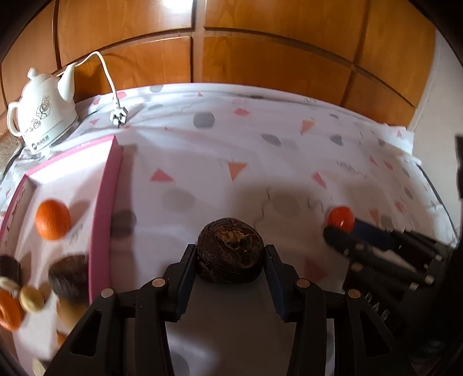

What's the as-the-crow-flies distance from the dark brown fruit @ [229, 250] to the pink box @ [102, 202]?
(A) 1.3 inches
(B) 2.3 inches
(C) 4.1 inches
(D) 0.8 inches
C
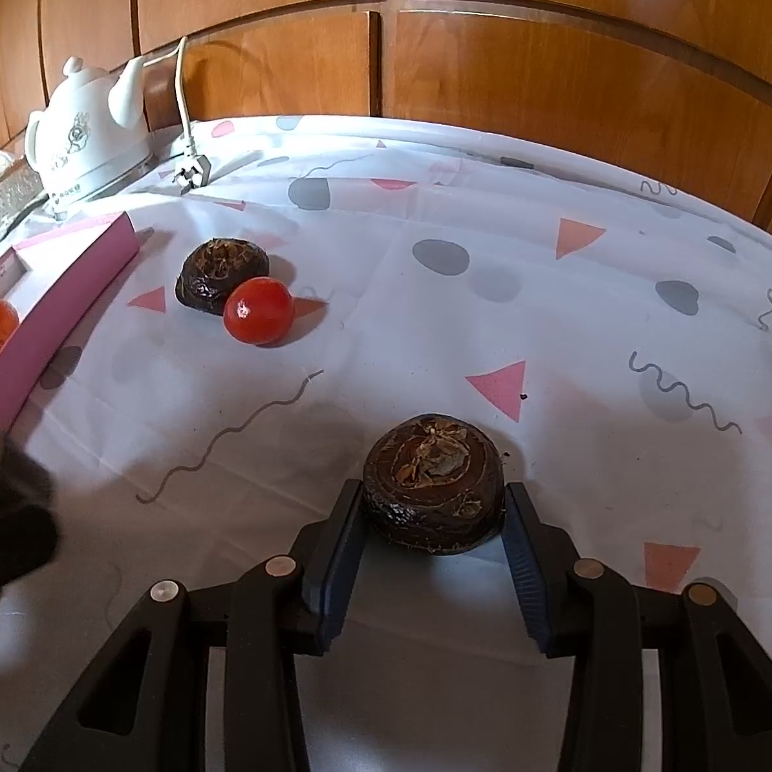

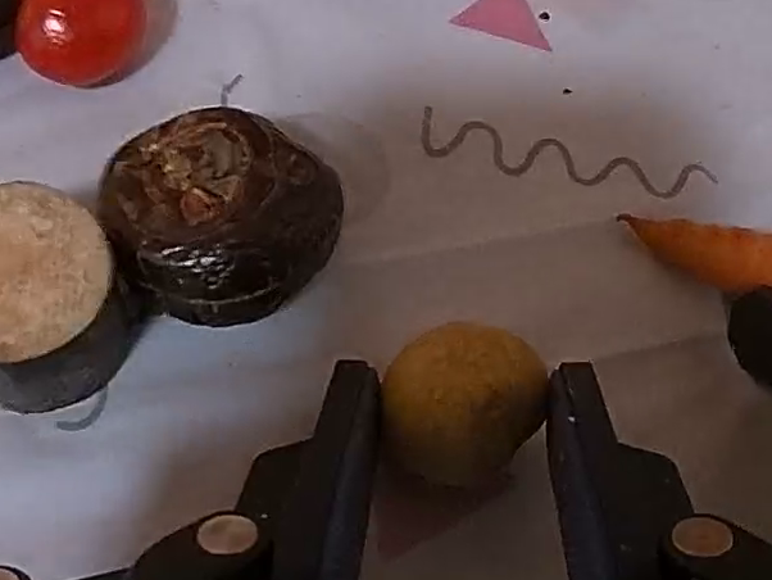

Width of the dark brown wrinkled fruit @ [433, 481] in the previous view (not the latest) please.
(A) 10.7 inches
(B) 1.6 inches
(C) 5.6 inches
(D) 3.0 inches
B
